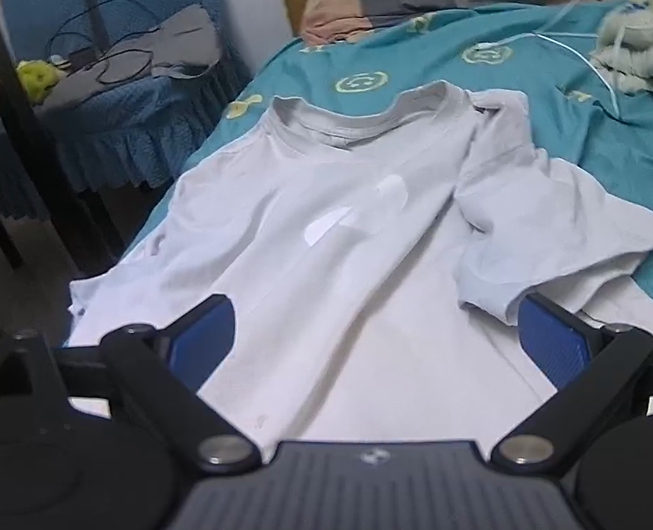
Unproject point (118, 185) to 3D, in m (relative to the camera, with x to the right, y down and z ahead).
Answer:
(-0.489, -0.171, 1.133)

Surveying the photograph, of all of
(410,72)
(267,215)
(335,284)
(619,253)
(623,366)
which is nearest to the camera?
(623,366)

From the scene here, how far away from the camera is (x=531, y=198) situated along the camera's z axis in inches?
14.14

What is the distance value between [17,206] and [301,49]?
0.850 m

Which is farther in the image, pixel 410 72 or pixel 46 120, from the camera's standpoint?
pixel 46 120

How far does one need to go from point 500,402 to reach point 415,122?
362 millimetres

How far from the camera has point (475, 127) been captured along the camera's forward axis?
466mm

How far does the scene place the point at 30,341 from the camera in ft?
0.280

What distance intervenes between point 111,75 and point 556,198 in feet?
3.229

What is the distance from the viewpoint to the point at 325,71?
736mm

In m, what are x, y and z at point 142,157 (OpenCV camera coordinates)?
(-0.407, -0.222, 1.067)

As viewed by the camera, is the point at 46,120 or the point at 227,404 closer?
the point at 227,404

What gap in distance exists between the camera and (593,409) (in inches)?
2.60

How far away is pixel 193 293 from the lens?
0.407 meters

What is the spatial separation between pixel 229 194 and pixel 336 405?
0.270 m

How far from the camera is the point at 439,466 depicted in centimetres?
5.8

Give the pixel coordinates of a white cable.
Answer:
[584, 55]

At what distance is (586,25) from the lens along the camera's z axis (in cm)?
68.3
